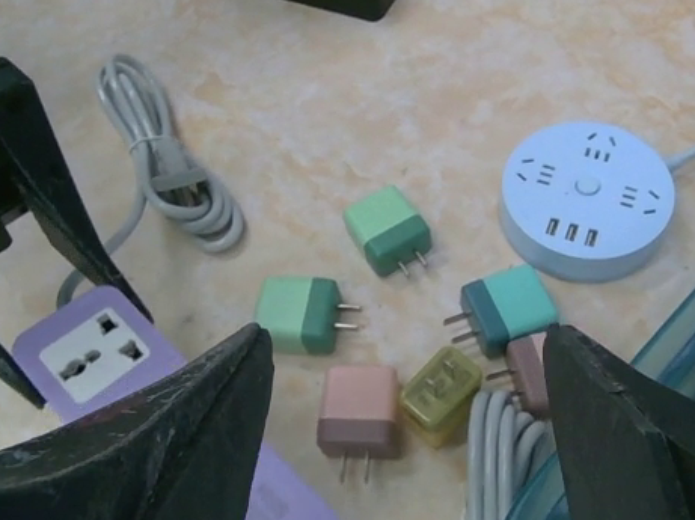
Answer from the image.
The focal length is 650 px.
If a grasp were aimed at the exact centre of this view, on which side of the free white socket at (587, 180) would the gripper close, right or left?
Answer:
Left
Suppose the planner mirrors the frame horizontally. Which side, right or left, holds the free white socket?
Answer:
Left
